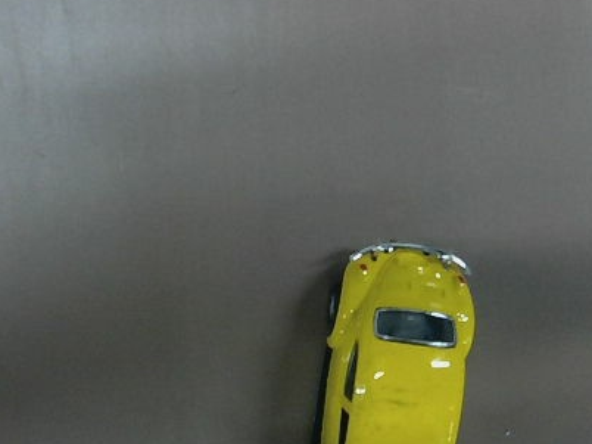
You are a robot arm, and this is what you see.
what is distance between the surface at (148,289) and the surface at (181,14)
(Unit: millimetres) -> 90 millimetres
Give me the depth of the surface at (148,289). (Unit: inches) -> 9.0 inches
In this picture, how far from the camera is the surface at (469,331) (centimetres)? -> 20.4 centimetres
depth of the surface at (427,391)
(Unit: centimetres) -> 20.0 centimetres
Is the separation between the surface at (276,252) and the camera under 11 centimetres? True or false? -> false
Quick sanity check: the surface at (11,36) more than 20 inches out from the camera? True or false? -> false
